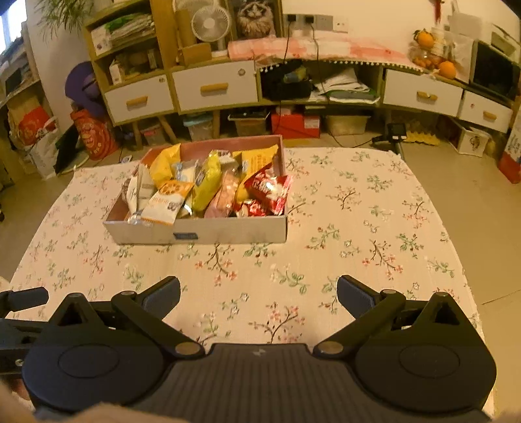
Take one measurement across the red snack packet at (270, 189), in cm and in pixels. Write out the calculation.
Physical span ≈ 4.1 cm
Edge pixels: (260, 201), (282, 176)
Span in pixels = √((282 - 260)² + (201 - 176)²) = 33 px
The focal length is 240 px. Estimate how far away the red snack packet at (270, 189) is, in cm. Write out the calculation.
Distance from the camera = focal length × physical span / span in pixels = 240 × 4.1 / 33 = 29.8 cm
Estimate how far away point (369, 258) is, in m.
0.273
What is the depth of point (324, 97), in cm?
93.3
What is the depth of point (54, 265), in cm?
30.7
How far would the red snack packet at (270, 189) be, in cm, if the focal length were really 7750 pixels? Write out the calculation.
Distance from the camera = focal length × physical span / span in pixels = 7750 × 4.1 / 33 = 962.9 cm
